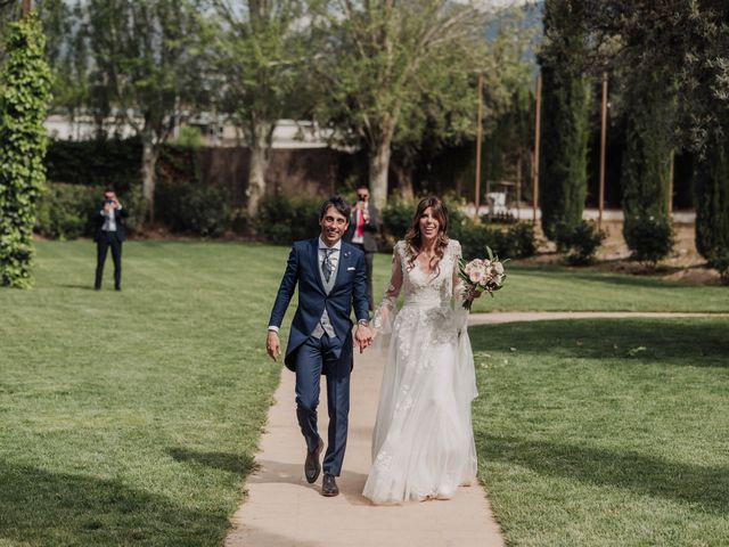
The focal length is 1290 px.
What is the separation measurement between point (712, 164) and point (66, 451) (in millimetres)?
24206

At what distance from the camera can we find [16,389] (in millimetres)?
12695

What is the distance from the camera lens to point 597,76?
1878 cm

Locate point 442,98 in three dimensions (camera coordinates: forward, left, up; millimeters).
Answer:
(42469, -2567, 5752)

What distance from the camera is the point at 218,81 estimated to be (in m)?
45.0

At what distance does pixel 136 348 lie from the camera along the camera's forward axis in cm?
1627

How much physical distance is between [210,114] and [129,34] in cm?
492

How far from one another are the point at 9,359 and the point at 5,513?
24.6 ft

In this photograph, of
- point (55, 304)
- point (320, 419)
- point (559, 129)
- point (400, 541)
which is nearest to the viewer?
point (400, 541)

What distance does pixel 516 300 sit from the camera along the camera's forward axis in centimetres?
2467

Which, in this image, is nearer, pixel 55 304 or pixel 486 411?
pixel 486 411

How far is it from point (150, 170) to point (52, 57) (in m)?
6.36

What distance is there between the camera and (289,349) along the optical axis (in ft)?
28.1

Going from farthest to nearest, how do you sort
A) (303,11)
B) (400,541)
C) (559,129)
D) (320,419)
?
(303,11) → (559,129) → (320,419) → (400,541)

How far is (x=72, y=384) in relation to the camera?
13047 mm

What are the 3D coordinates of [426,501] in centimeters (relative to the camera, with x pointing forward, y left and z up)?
(825, -40, -146)

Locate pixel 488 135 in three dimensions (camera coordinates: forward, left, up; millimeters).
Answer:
(45656, -4371, 4894)

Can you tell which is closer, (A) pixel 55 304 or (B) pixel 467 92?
(A) pixel 55 304

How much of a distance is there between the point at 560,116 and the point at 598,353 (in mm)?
21480

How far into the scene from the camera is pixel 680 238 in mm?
37031

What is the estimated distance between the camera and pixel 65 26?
48.5 m

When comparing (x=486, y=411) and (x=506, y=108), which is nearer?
(x=486, y=411)

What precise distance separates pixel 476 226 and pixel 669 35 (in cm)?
2134
